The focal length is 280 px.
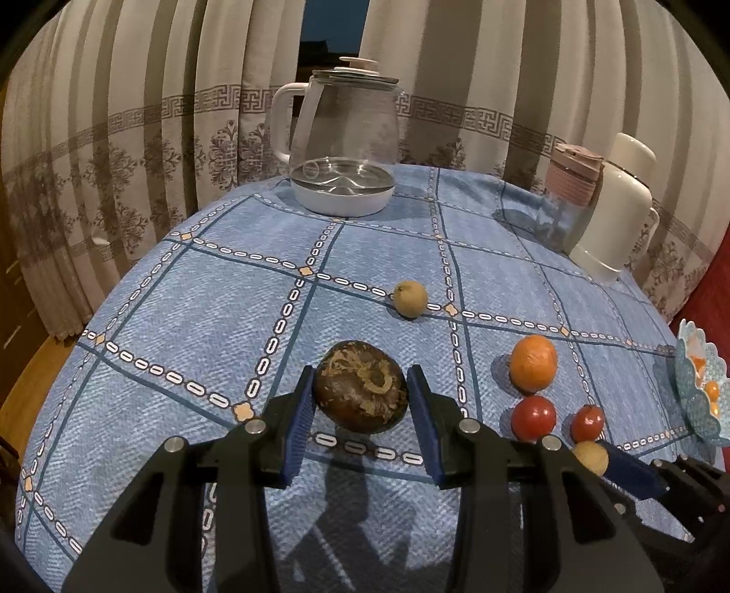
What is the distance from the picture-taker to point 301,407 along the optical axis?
0.305 ft

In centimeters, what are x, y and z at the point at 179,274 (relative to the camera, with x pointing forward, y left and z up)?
(19.6, 15.0, 2.1)

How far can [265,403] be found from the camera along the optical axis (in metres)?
0.145

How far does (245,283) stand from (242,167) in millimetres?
402

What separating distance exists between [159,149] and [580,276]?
88.1cm

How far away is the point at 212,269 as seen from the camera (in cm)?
20.9

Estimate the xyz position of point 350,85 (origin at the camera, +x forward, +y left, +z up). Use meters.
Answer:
(0.248, 0.013, 0.243)

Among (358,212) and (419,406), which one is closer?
(419,406)

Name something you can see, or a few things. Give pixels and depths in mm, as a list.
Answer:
- dark brown fruit [361,392]: 106 mm

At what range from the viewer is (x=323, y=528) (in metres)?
0.098

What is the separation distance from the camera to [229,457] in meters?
0.062

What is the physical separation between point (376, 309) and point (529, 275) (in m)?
0.202

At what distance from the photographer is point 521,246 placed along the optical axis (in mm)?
355

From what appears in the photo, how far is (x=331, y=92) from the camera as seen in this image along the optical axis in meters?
0.266

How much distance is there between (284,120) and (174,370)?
0.368 m

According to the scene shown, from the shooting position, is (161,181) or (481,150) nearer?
(481,150)

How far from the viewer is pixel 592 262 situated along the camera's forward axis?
1.105 ft

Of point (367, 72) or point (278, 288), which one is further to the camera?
point (367, 72)
